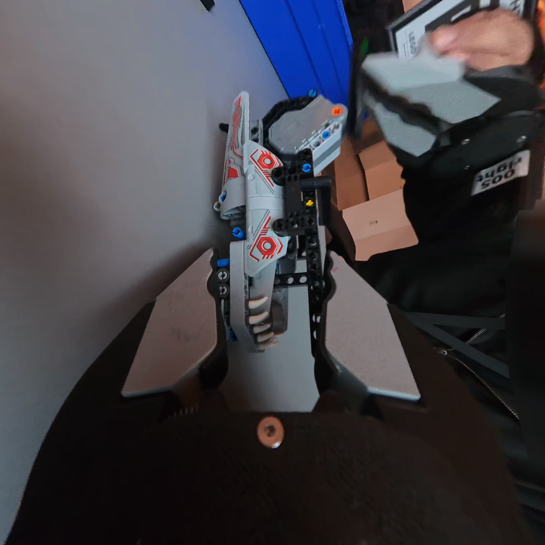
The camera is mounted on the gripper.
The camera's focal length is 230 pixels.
Operator: Next: the spot at x=48, y=261 or the spot at x=478, y=520, which is closer to the camera?
(A) the spot at x=48, y=261
(B) the spot at x=478, y=520
Robot: B
Operator: Has the spot at x=448, y=146 got more than 10 cm of space between it and the camera?
(A) Yes
(B) No
Robot: A
Operator: How much larger is the depth of the spot at x=379, y=83 than that of the spot at x=1, y=249?
(A) 19 cm
(B) 9 cm
(C) 41 cm
Robot: B
Operator: Could you estimate how far the spot at x=198, y=272 is from the camera?
(A) 11 cm
(B) 23 cm
(C) 99 cm
(D) 47 cm
Robot: A
Operator: Camera distance of the spot at x=283, y=386?
(A) 40 cm
(B) 9 cm
(C) 19 cm
(D) 4 cm
Robot: C
